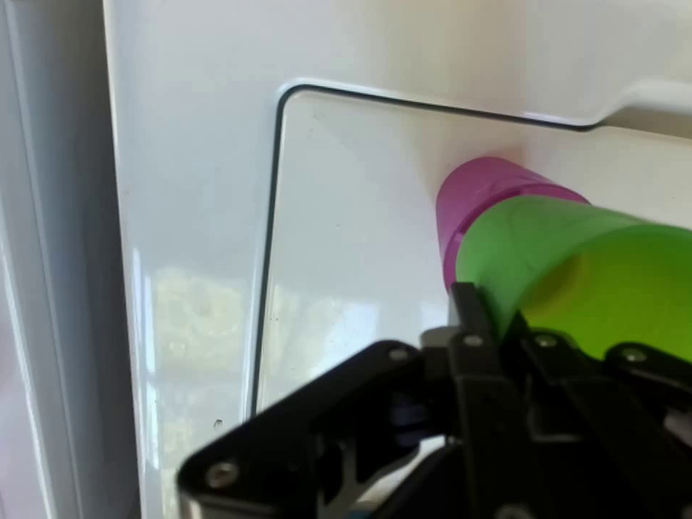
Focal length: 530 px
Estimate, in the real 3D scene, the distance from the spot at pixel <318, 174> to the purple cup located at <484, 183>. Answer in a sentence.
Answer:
Going straight from the spot at pixel <318, 174> to the purple cup located at <484, 183> covers 10.1 centimeters.
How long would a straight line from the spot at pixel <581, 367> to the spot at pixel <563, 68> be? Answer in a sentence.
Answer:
The actual distance between the spot at pixel <581, 367> and the spot at pixel <563, 68> is close to 21.9 centimeters.
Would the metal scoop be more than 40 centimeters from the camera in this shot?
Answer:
This image doesn't seem to have a metal scoop in it.
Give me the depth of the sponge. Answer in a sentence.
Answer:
This photo doesn't show any sponge.
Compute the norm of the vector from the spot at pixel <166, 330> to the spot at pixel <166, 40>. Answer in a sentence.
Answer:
Measured point to point, the spot at pixel <166, 330> and the spot at pixel <166, 40> are 18.2 centimeters apart.
